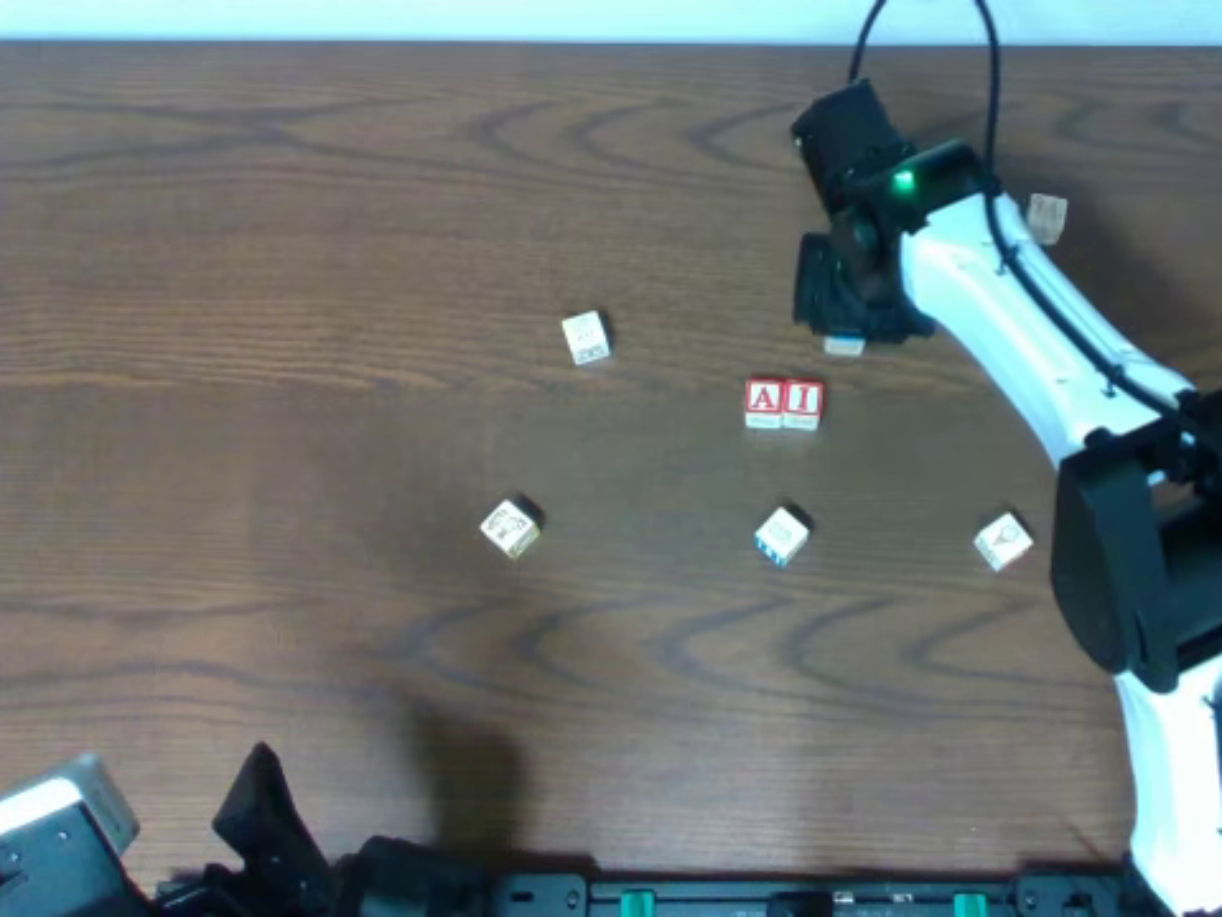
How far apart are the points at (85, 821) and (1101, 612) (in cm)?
49.3
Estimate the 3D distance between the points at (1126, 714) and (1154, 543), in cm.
15.0
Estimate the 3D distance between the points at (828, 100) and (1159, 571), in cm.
35.4
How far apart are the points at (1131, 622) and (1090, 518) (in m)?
0.06
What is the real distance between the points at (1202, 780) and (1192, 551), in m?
0.14
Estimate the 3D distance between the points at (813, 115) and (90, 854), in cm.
56.1
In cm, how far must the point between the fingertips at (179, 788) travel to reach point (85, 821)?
4.4
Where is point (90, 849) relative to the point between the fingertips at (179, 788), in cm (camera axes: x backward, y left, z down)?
1.2, 3.7, 2.6
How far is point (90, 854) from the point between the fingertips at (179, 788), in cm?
4.7
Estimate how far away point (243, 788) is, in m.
0.52
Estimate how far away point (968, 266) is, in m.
0.60
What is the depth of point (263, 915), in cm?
49.2
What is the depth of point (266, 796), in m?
0.51
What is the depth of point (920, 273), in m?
0.63
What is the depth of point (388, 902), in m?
0.68
